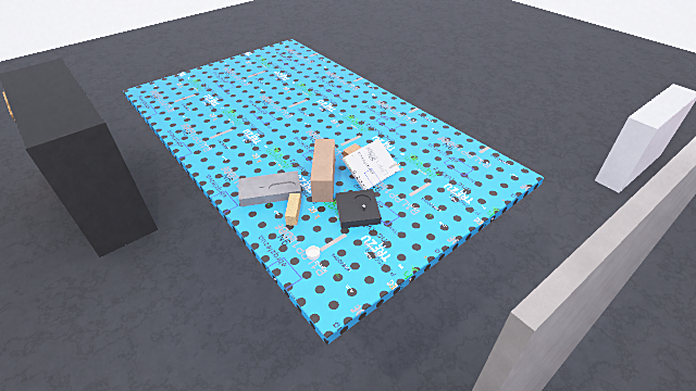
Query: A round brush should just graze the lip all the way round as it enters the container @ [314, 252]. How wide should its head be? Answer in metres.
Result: 0.028
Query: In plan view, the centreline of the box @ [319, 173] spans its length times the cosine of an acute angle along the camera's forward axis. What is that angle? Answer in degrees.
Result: 1
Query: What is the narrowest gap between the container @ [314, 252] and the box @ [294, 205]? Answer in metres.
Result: 0.088
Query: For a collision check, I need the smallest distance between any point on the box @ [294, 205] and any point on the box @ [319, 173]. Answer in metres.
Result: 0.029
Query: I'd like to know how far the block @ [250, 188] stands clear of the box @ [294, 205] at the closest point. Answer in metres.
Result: 0.010
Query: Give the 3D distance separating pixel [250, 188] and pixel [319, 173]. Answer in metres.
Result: 0.191
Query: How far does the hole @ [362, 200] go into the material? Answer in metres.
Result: 0.005
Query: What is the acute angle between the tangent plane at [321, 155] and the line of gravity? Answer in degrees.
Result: 90
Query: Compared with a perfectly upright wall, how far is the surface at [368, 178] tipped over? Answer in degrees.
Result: 57
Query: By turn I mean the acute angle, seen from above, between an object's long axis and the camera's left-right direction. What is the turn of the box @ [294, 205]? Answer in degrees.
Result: 88
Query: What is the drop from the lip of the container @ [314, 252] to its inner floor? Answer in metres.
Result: 0.010
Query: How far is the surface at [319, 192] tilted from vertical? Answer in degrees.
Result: 0
